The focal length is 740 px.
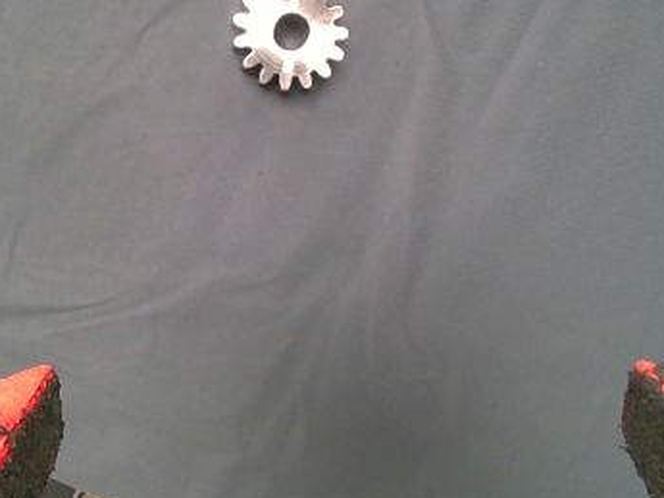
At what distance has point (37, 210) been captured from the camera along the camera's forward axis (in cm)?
33.8

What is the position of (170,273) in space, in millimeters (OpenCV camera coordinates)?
(-78, 12, 355)

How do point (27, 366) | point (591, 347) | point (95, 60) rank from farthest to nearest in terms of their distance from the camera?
point (591, 347), point (27, 366), point (95, 60)

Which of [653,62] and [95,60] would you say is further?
[653,62]

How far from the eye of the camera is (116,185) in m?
0.34

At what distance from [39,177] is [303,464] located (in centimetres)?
19.4

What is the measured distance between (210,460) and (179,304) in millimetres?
82

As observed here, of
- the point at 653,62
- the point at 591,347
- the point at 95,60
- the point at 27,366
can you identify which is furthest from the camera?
the point at 591,347

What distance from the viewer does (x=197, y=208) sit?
351mm

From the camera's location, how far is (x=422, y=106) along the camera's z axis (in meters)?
0.36

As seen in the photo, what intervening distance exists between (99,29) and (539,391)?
0.943 ft

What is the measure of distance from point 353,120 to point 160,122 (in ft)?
0.30

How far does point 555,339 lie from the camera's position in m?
0.40

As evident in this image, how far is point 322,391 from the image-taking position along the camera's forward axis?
1.249ft

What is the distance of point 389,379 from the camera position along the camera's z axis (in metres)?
0.39

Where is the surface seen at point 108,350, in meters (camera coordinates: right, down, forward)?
(-0.109, 0.049, 0.357)

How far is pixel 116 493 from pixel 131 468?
15 millimetres

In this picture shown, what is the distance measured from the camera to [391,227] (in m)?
0.37

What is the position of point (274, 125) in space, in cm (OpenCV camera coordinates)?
(-2.8, -5.9, 35.0)

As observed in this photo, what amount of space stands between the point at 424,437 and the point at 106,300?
0.18 metres

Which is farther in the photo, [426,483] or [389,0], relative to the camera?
[426,483]

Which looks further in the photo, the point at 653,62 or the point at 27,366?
the point at 653,62

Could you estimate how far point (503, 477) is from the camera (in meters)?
0.41
